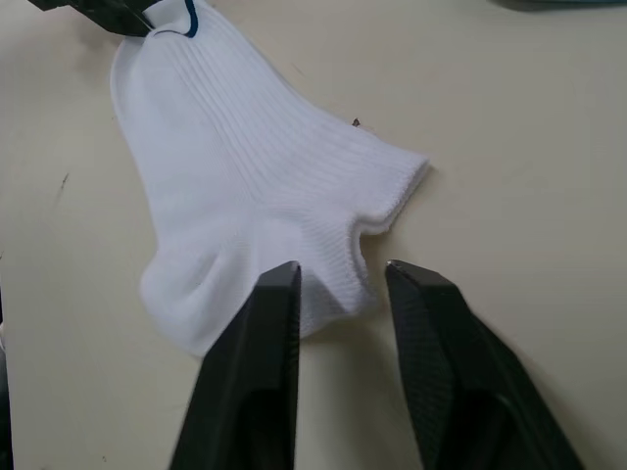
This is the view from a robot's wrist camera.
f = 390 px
depth separation the spot at pixel (269, 145) to the spot at pixel (191, 88): 3.5 centimetres
depth separation the spot at pixel (323, 262) to the spot at pixel (430, 182): 2.4 centimetres
depth separation the spot at pixel (77, 197) to the spot at pixel (76, 77): 5.7 centimetres
the spot at pixel (205, 389) depth: 6.1 centimetres
